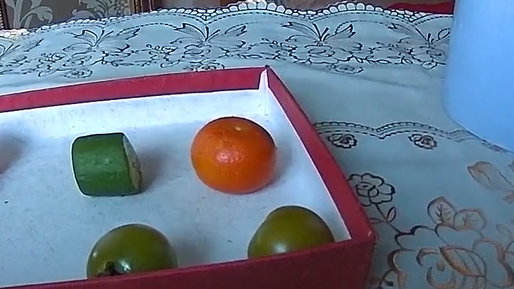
Question: Going by the picture, should the green tomato near [130, 247] be shifted left or right to make it more off-centre?
Answer: left

Question: To slide the green chunk toward the centre of the photo, which side of it should I push, left or right?
Answer: left

